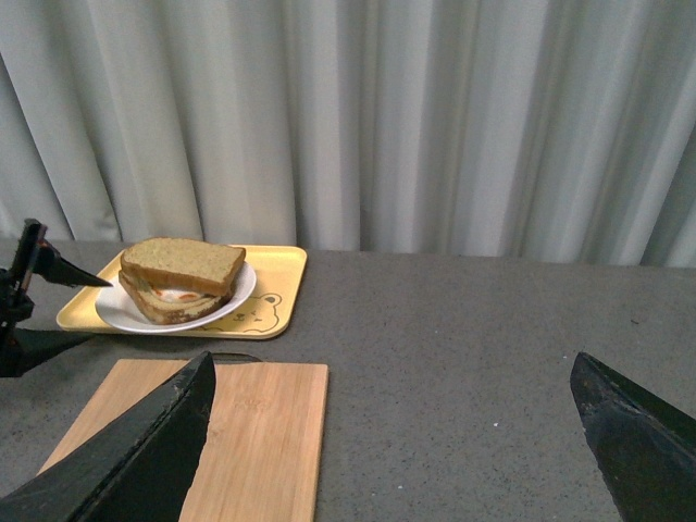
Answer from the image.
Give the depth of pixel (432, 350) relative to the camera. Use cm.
~51.3 centimeters
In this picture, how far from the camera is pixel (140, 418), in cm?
~7.5 centimeters
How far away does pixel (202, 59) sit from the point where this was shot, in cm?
~58.9 centimeters
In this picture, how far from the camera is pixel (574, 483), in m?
~0.368 meters
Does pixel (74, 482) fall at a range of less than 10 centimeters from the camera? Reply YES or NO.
YES
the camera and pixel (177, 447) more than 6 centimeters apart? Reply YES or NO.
YES
